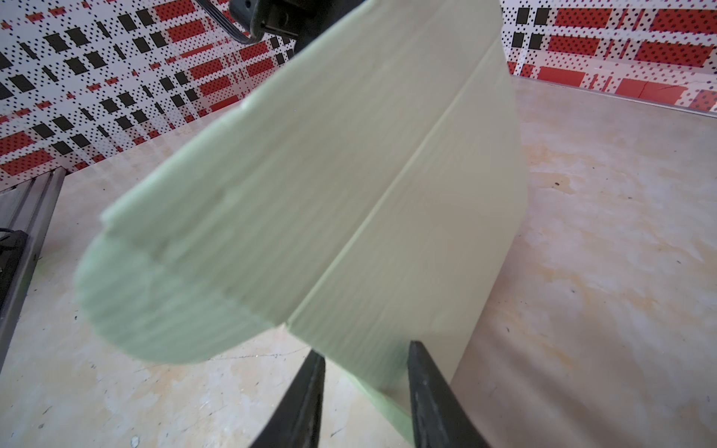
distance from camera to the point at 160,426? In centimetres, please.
Roughly 17.3 centimetres.
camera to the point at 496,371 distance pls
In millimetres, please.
Roughly 161 millimetres.
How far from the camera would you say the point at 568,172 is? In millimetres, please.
Roughly 264 millimetres.
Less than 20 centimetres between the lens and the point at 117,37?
No.
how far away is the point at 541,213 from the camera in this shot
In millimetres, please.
Roughly 235 millimetres.
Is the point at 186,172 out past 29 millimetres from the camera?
Yes.
